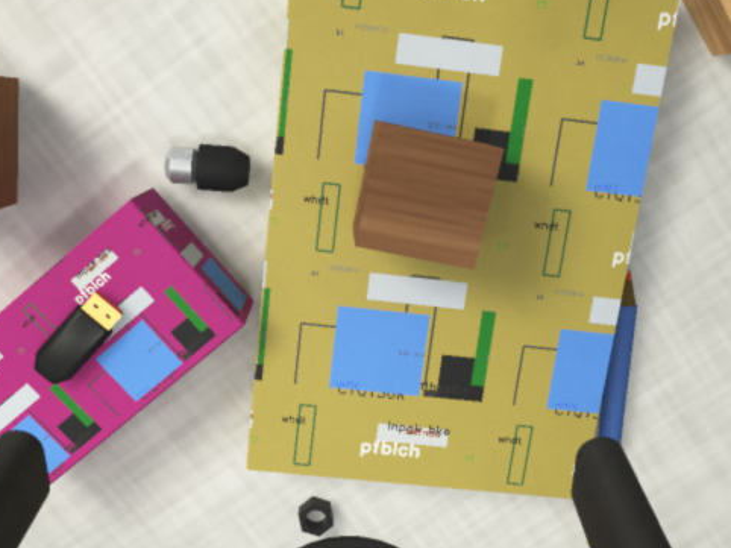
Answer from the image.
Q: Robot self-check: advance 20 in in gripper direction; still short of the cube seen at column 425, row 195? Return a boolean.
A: False
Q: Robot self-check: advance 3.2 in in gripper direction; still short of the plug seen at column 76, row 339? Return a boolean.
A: True
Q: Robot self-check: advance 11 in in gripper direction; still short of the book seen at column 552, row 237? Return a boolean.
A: False
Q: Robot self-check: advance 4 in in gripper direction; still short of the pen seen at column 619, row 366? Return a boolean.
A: True
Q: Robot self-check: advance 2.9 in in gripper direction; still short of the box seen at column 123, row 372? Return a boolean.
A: True
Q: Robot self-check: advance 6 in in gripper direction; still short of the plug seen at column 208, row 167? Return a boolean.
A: True
